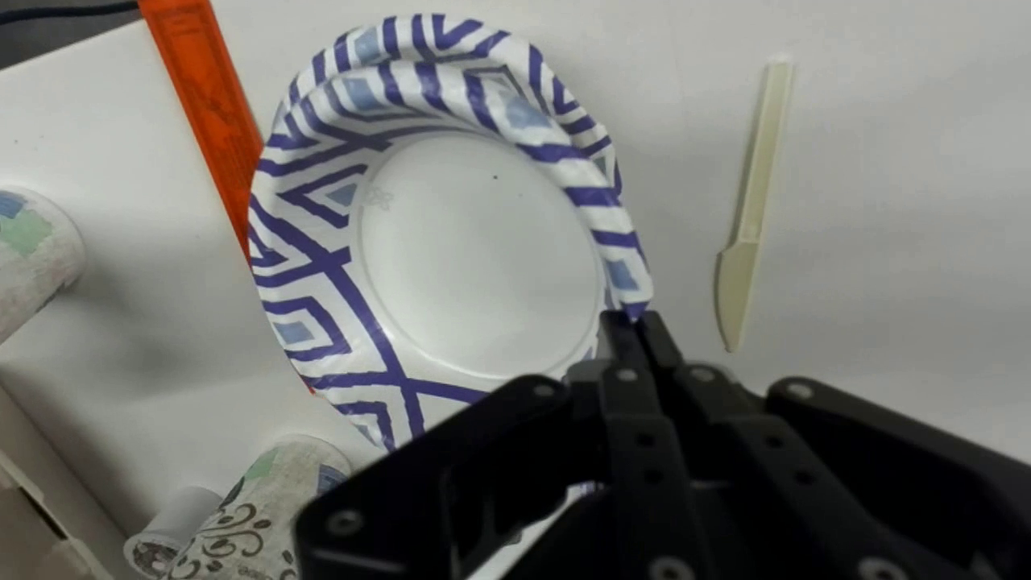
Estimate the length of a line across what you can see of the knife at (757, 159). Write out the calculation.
True span ≈ 13.9 cm
Endpoints: (722, 337), (777, 60)
Span in the image = sqrt((777 - 722)^2 + (337 - 60)^2) = 282 px
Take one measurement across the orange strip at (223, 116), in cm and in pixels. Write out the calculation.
True span ≈ 2.9 cm
Endpoints: (193, 129), (248, 106)
Span in the image = sqrt((248 - 193)^2 + (129 - 106)^2) = 60 px
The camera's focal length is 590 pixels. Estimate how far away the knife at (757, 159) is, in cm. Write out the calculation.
Depth = focal length * true span / span in the image = 590 * 13.9 / 282 = 29.1 cm
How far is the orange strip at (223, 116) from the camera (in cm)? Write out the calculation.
Depth = focal length * true span / span in the image = 590 * 2.9 / 60 = 28.5 cm
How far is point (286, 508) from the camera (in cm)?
33.5
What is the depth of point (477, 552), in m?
0.104
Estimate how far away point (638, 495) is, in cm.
8.4
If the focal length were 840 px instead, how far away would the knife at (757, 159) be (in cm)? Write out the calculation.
Depth = focal length * true span / span in the image = 840 * 13.9 / 282 = 41.4 cm
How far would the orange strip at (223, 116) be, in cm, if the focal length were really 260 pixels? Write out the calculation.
Depth = focal length * true span / span in the image = 260 * 2.9 / 60 = 12.6 cm
